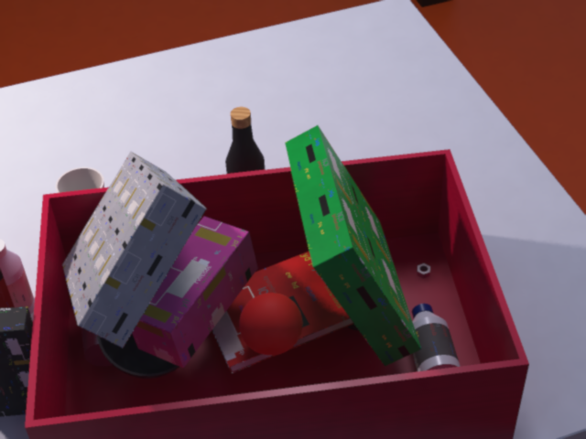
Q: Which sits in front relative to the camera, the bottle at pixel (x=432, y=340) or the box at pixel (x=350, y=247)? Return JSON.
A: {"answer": "box"}
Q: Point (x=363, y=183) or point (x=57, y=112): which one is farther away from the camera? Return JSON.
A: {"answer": "point (x=57, y=112)"}
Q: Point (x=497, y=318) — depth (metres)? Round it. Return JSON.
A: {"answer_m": 1.3}
